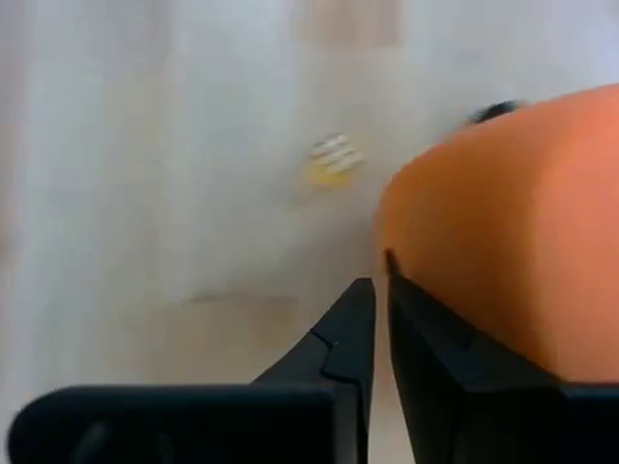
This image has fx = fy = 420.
1. How far off is the orange-red die near column 583, row 221 from whoever took this picture, in mm?
63 mm
2. Ranking the spot at column 446, row 166 and the spot at column 292, row 97 by distance from the camera, which comes out farther?
the spot at column 292, row 97
3. Can you see whether the spot at column 205, row 351 or the spot at column 617, row 317 is farther from the camera?
the spot at column 205, row 351
4. camera to the spot at column 29, row 25 distance pls
[mm]
152 mm
5. What distance separates the spot at column 45, row 169 from the camera, in mm?
145 mm
6. Camera-to-spot at column 71, row 348 range, in mm?
137 mm
7. I'm wondering how far the orange-red die near column 583, row 221 is from the spot at column 292, row 97. [mm]
112 mm
